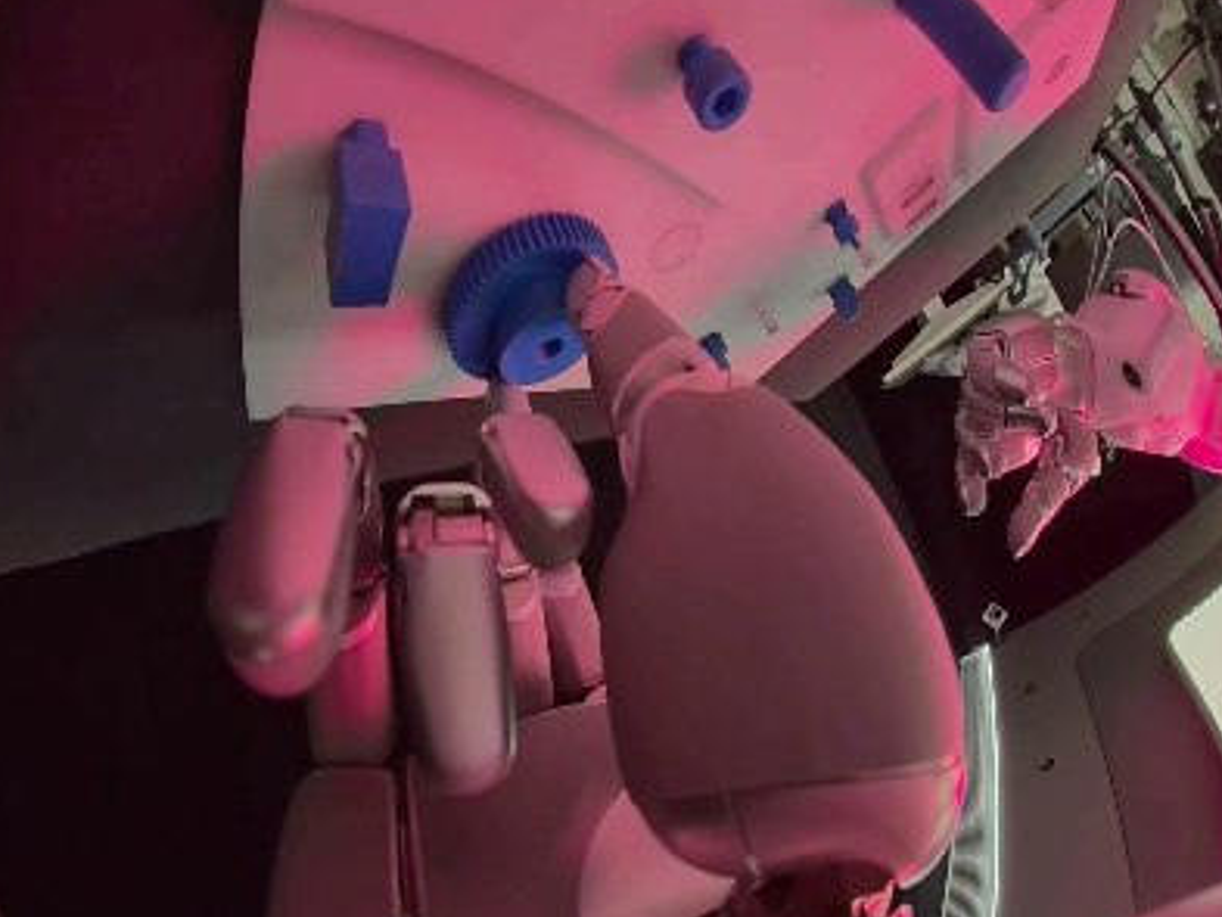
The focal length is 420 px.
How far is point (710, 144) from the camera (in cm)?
10.1
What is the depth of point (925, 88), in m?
0.124
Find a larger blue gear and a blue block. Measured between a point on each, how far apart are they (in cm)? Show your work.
Larger blue gear: pixel (505, 303), depth ≈ 11.4 cm
Blue block: pixel (368, 206), depth ≈ 5.7 cm
Gap in the image plane ≈ 0.9 cm
Depth gap = 11.4 − 5.7 = 5.7 cm
Distance = √(gap in the image plane² + depth gap²) = √(0.9² + 5.7²) = 5.8 cm
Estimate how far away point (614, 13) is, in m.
0.060
